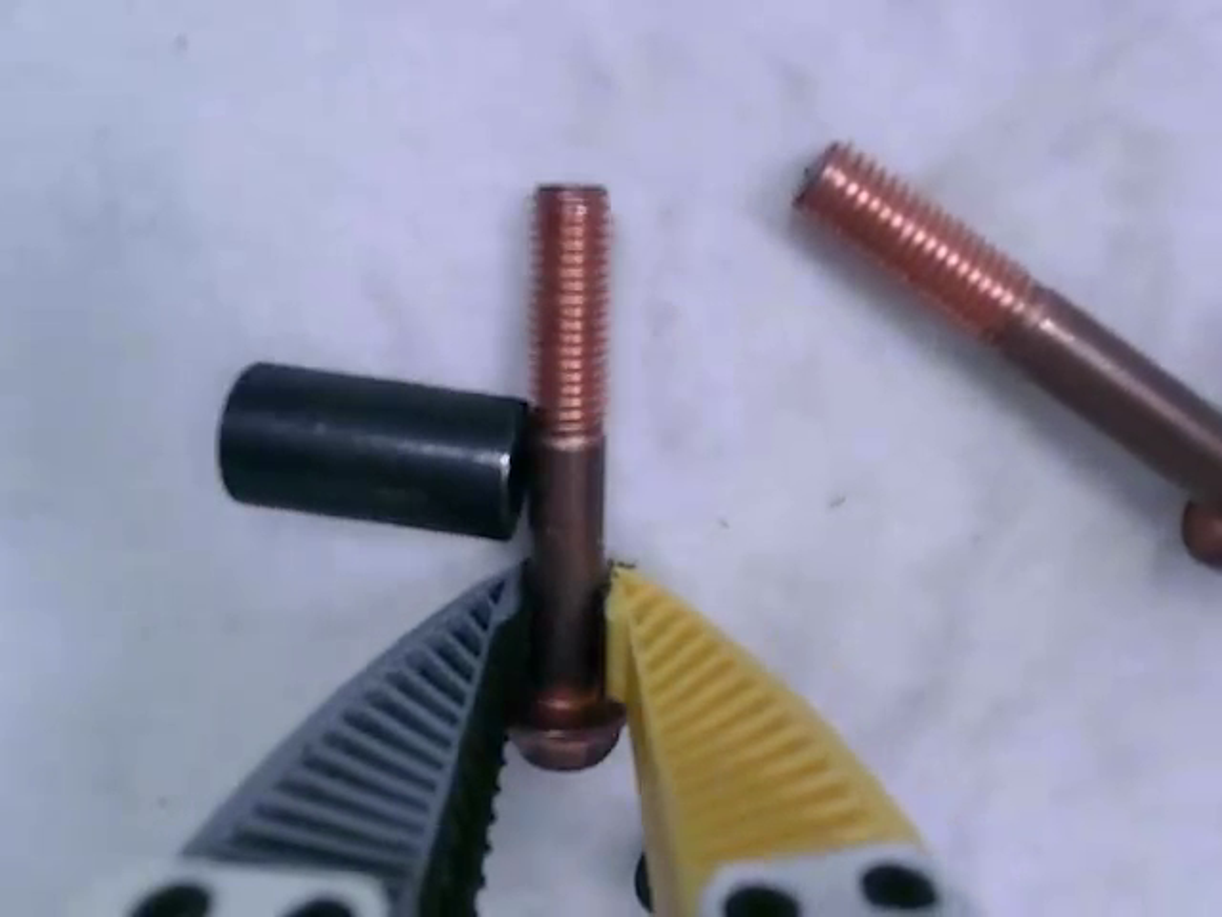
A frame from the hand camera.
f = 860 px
Suppose each object is pasted where the other one was. Is the held bolt at [568, 478] now to the right or left of the loose sleeve at [371, 447]? Format: JSON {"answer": "left"}
If I nudge the held bolt at [568, 478] away from the loose sleeve at [371, 447], which way does it travel in the photo, left or right? Format: JSON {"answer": "right"}
